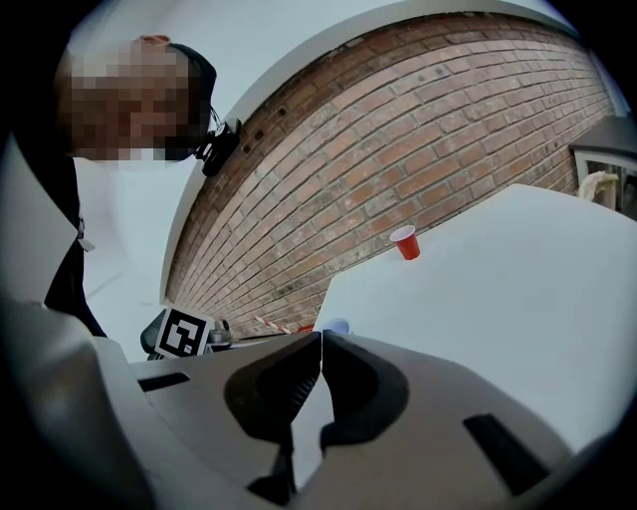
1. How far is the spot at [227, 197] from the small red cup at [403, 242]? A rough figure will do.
About 0.76 m
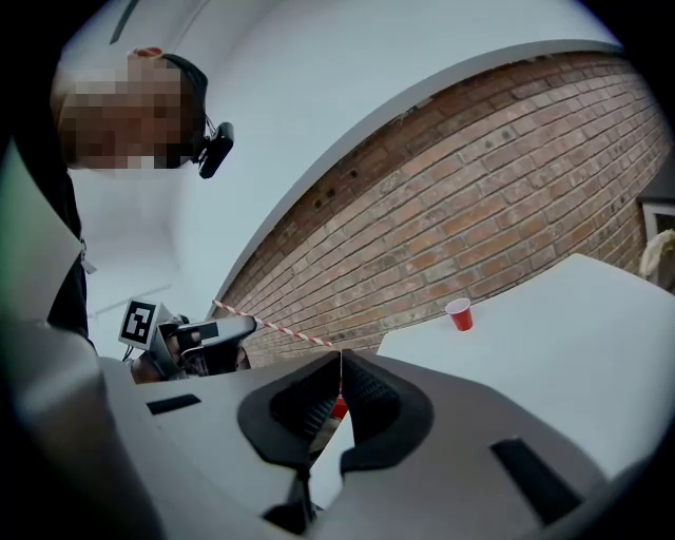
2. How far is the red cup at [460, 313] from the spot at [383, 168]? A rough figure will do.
About 0.55 m
